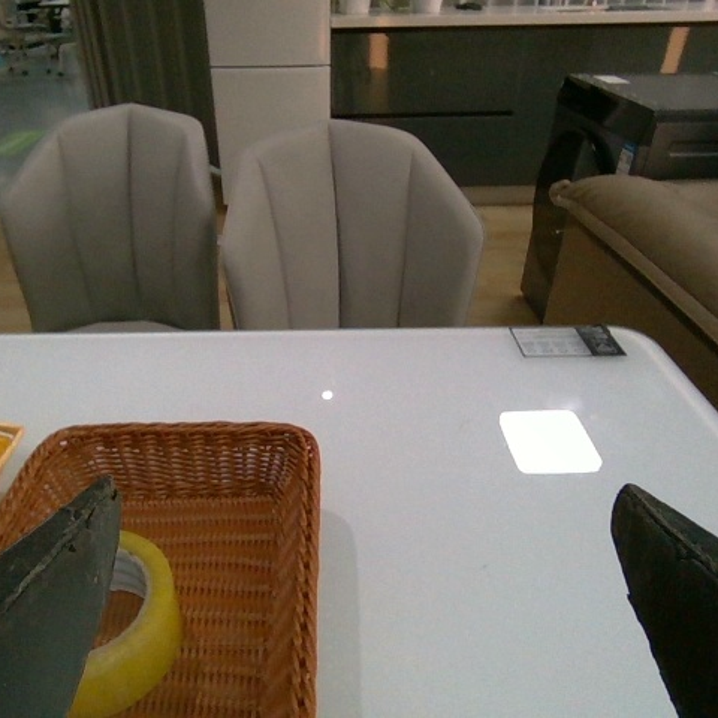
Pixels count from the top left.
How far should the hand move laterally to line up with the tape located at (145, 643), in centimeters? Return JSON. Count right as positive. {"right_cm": -11.2}
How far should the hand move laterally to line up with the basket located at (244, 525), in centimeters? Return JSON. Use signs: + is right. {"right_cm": -7.1}
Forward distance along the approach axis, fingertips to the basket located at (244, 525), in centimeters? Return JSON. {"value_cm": 29.4}
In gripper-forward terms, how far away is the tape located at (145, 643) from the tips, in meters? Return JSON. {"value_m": 0.149}
